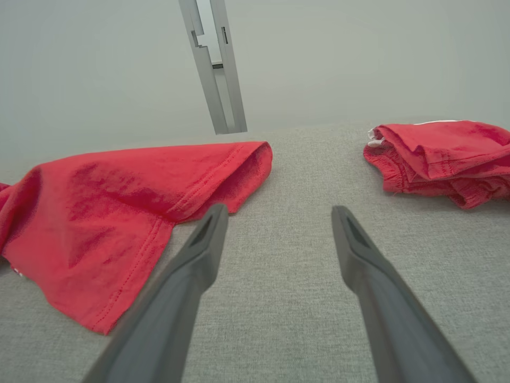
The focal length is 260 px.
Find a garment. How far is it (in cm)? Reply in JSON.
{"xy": [79, 222], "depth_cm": 20.5}
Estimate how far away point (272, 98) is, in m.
0.700
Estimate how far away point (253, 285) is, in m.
0.198
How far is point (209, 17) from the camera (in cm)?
59.6
